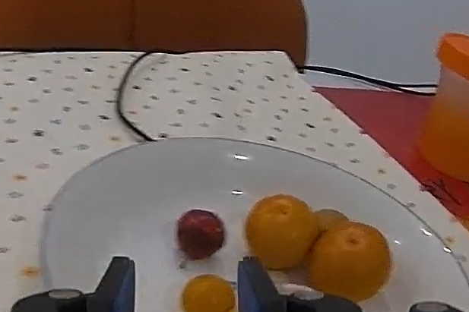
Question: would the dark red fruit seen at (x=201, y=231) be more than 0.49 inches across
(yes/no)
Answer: yes

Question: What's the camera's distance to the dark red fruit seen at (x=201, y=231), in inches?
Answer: 11.1 inches

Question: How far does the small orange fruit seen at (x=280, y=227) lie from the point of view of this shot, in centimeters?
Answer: 28.3 centimeters

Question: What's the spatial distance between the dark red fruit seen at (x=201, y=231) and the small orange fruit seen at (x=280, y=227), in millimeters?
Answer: 41 millimeters

